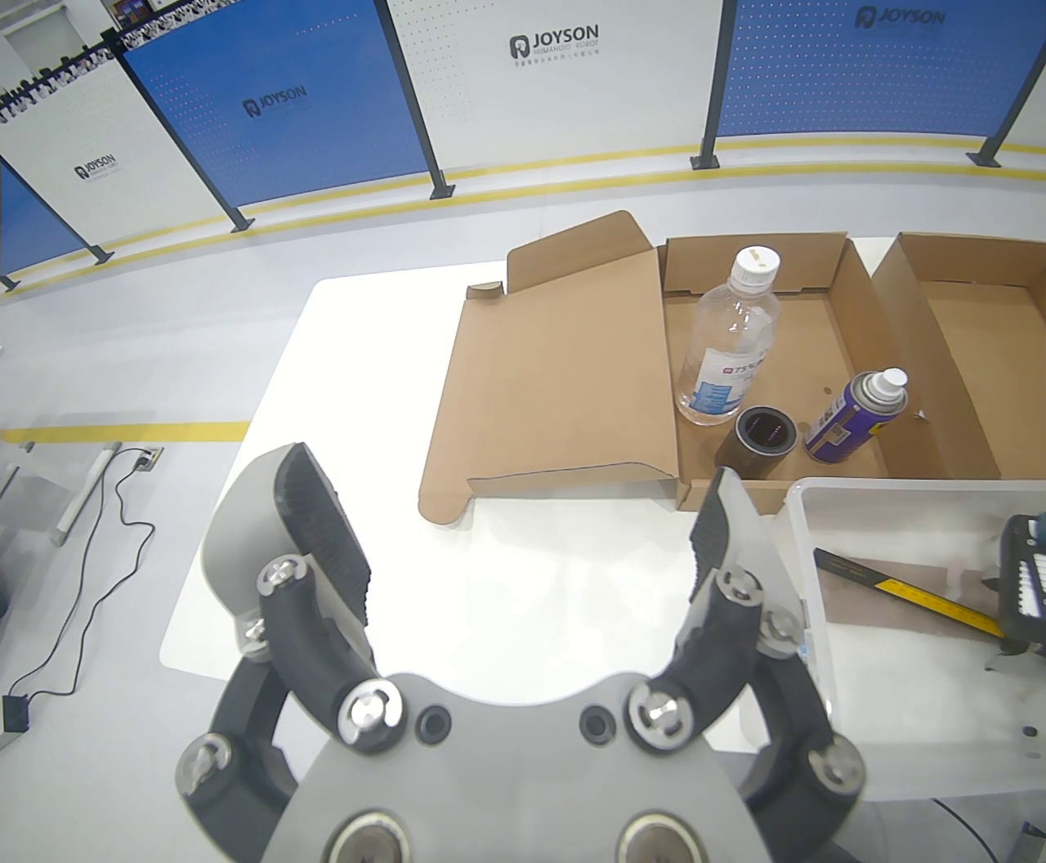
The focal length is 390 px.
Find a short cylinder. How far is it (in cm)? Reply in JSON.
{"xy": [760, 440], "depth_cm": 34.5}
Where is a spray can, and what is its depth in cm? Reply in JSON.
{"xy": [853, 413], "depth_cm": 31.3}
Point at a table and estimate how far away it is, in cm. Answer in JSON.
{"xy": [523, 557], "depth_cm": 38.8}
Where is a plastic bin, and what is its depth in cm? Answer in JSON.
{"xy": [900, 484], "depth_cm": 27.0}
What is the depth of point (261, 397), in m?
1.694
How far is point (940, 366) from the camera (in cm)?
35.1
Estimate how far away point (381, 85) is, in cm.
187.3
